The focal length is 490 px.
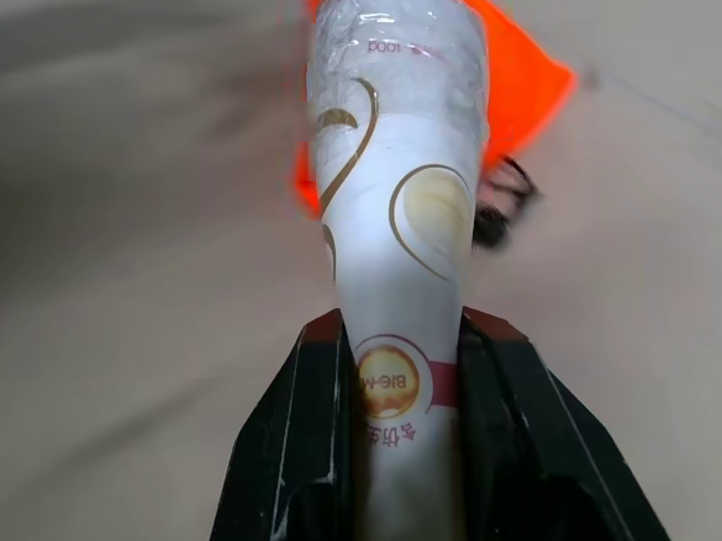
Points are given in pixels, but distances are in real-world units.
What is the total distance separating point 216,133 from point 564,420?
8.90 inches

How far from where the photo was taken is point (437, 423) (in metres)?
0.070

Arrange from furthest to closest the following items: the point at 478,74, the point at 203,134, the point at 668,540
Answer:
the point at 203,134 → the point at 478,74 → the point at 668,540

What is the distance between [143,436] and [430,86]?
131mm

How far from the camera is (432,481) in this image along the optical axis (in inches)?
2.65

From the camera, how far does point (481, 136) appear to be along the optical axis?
0.108 meters

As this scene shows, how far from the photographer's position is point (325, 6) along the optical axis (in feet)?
0.383

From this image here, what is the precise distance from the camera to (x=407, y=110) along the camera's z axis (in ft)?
0.314

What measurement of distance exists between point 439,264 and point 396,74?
4.5cm

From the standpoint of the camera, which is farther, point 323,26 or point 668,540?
point 323,26

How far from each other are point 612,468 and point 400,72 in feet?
0.263

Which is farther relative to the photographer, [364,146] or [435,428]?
[364,146]

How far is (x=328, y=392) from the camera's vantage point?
6.6 cm

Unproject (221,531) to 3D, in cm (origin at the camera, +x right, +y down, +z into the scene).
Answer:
(-1.6, 2.9, 5.3)

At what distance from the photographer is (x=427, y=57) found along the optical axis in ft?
0.338

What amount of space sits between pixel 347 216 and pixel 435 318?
0.024 m

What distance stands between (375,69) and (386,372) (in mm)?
64

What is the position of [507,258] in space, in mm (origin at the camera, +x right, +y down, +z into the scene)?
(61, -5, 205)

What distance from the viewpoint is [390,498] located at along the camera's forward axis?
66mm

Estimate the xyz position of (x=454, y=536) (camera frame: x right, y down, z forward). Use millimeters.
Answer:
(13, 37, 67)

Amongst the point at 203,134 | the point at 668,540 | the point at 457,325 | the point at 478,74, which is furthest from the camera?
the point at 203,134

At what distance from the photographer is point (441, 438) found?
7.0 cm

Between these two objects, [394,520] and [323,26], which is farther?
[323,26]
